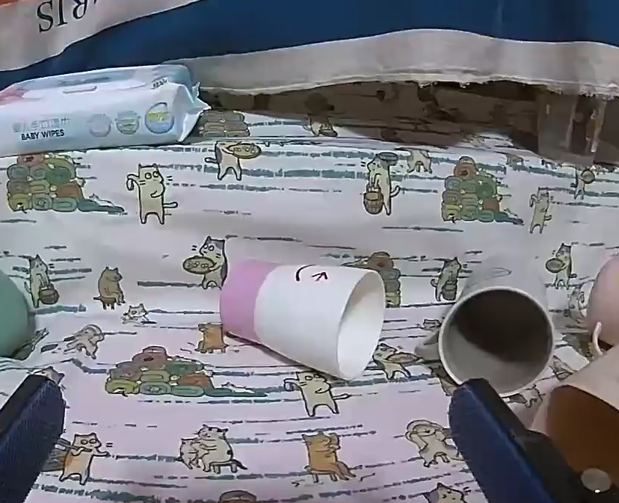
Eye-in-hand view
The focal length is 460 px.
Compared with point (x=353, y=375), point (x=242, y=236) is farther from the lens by 6.7 cm.
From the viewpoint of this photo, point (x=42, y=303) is 36.4 cm away.
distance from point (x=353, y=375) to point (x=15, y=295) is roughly 28.4 cm
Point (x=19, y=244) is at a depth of 34.5 cm.
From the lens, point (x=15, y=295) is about 33.0 cm away.
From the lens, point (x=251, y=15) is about 38.7 cm away.
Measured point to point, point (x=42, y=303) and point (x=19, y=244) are 5.8 cm apart.
